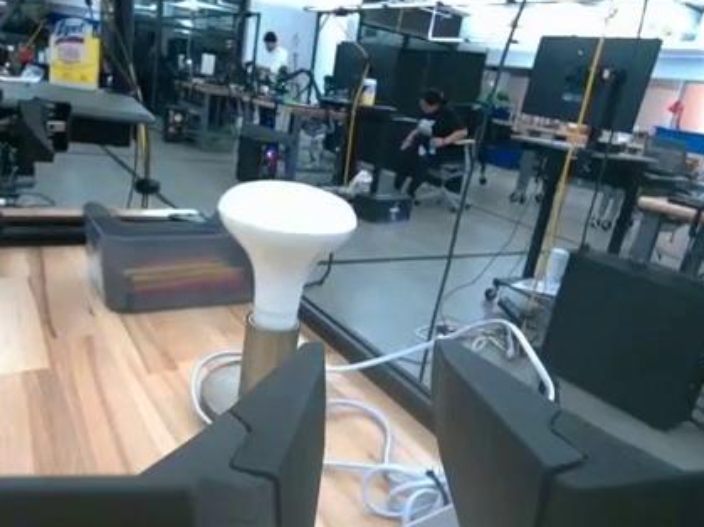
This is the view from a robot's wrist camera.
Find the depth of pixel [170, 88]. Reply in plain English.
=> Roughly 17.4 feet from the viewpoint.
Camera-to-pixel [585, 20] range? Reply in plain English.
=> About 15.9 feet.
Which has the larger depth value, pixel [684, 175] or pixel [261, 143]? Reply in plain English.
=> It would be pixel [261, 143].
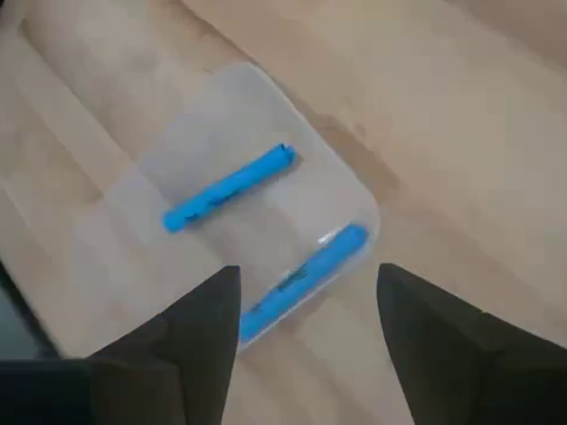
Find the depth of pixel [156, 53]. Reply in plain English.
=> Roughly 1.1 feet from the viewpoint.
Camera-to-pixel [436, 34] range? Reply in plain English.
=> About 0.9 feet.
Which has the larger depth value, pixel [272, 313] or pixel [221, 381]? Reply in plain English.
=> It would be pixel [272, 313].
